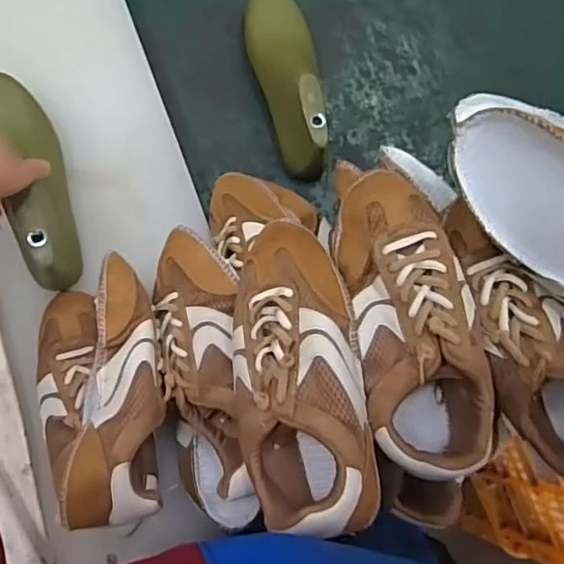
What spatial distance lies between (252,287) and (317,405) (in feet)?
0.351

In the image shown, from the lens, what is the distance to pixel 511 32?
774 mm

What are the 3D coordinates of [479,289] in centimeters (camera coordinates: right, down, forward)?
(14.3, 0.6, 44.6)

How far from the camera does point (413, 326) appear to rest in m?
0.411

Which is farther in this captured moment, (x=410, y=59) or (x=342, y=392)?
(x=410, y=59)

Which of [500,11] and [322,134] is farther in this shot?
[500,11]

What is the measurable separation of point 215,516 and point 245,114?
443 mm

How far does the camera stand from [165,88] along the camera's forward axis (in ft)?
2.151

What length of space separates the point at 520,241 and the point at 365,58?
1.279 feet

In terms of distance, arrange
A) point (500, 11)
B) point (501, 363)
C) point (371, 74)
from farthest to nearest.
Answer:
point (500, 11) > point (371, 74) > point (501, 363)

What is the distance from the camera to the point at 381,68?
716mm

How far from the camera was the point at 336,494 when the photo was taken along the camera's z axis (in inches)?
14.59

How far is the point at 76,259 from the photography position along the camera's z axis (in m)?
0.547

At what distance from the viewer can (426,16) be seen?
74.9 centimetres

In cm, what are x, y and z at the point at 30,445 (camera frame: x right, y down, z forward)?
(-23.8, 15.5, 51.6)

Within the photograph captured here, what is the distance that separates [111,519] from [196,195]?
12.84 inches

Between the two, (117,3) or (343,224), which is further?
(117,3)

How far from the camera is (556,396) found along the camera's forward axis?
0.467 metres

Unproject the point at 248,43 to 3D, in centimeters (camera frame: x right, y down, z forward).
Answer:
(-4.1, -27.7, 66.9)

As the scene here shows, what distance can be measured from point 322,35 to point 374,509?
0.550 metres

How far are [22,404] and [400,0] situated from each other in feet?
2.157

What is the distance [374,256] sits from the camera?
42.9 cm

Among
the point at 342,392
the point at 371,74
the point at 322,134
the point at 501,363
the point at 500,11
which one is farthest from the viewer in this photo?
the point at 500,11
